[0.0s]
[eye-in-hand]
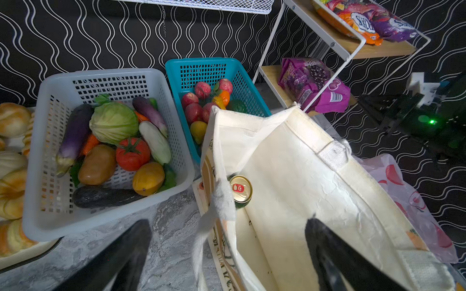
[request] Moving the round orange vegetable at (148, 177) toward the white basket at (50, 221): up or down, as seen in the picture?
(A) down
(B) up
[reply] (A) down
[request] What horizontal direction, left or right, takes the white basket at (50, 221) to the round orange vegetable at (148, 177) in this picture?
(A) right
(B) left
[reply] (A) right
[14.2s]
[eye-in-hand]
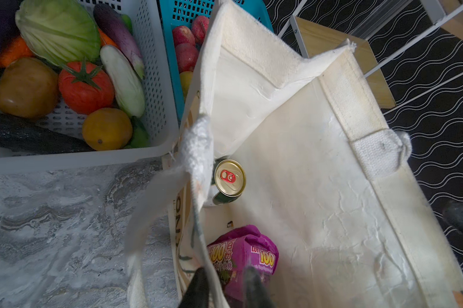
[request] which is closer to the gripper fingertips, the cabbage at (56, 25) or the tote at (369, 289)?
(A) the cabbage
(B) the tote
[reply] (B) the tote
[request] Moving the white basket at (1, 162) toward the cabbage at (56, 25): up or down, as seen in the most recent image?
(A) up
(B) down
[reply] (A) up
